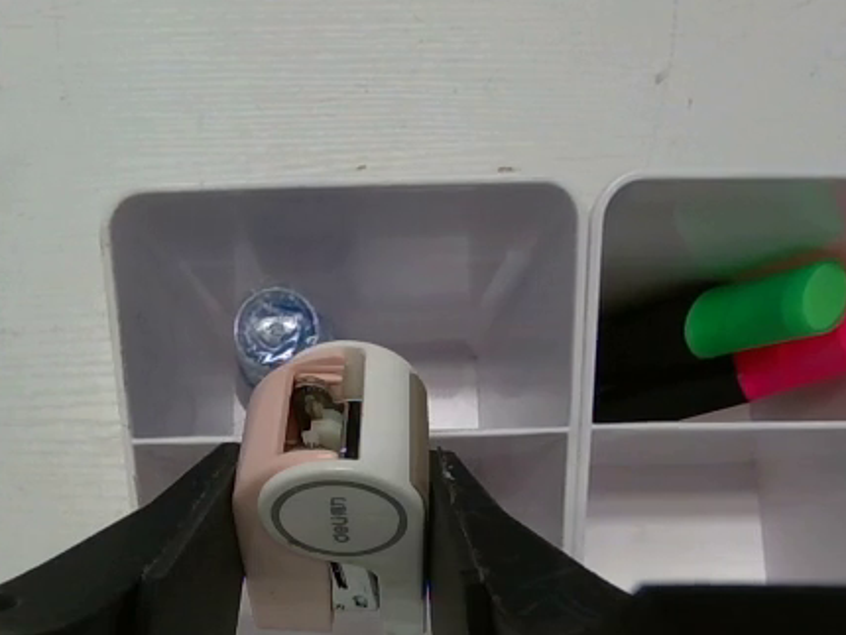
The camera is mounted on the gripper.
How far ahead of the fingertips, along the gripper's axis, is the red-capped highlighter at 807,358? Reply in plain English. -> The fingertips would come level with the red-capped highlighter at 807,358 after a forward move of 5.4 centimeters.
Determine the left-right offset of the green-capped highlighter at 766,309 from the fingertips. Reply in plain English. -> Compared with the fingertips, the green-capped highlighter at 766,309 sits off to the side by 10.3 centimeters to the right.
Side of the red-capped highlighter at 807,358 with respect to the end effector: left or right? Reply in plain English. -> In the photo, the red-capped highlighter at 807,358 is found to the right of the gripper.
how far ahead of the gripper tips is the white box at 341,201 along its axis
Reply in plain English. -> The forward distance from the fingertips along the tool axis to the white box at 341,201 is 4.5 centimeters.
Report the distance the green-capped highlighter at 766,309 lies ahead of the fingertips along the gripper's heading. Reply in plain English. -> The gripper's remaining advance to be level with the green-capped highlighter at 766,309 is 5.1 centimeters.
